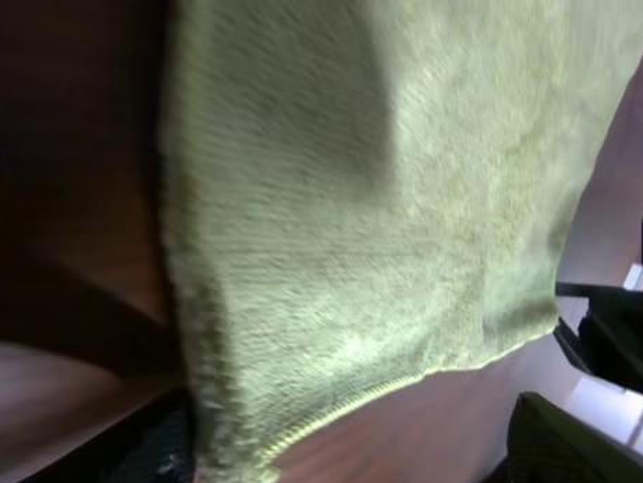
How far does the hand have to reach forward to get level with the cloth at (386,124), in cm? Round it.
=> 5 centimetres
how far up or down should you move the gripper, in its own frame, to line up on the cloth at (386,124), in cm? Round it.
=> up: 5 centimetres
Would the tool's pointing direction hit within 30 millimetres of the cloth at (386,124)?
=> no
